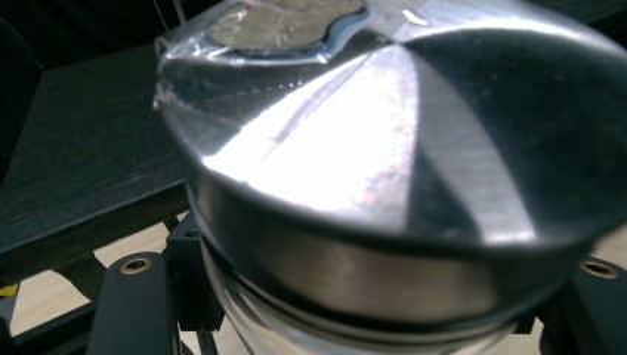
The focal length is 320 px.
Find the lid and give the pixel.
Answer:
(385,148)

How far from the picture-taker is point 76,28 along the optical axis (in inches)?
68.85

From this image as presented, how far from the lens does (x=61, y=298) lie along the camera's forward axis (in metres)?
0.409

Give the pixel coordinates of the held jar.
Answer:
(377,265)

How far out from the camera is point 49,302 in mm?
405

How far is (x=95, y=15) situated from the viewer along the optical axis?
1738mm

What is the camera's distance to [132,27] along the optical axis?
1812 millimetres
